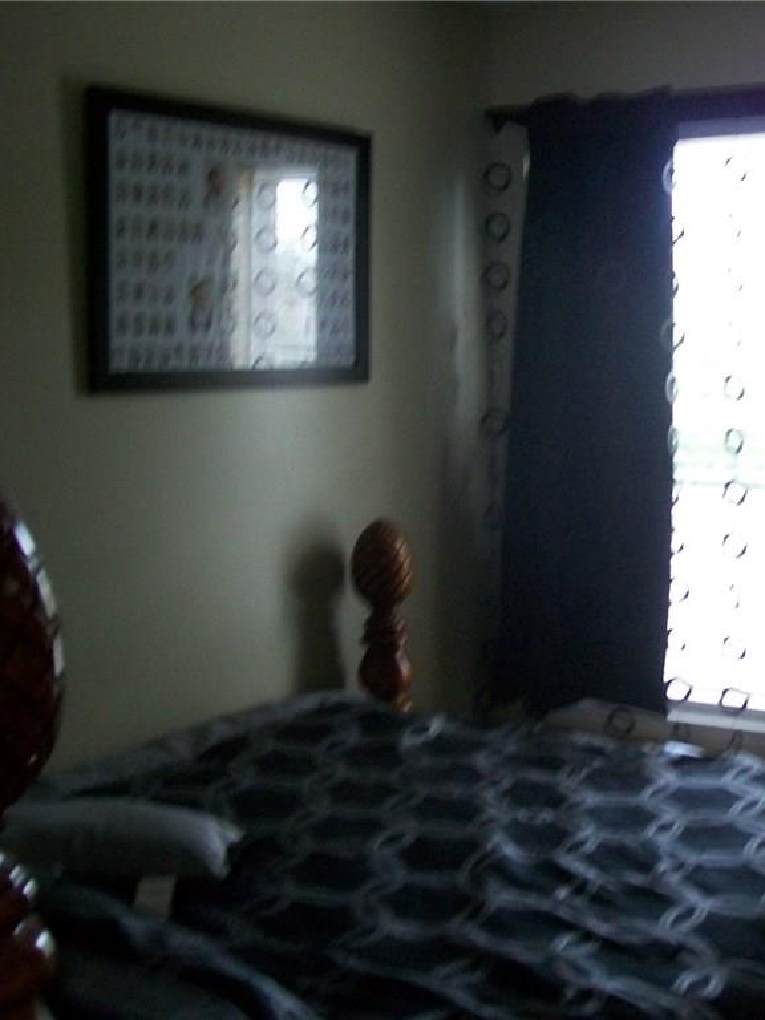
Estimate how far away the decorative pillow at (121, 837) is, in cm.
186.0
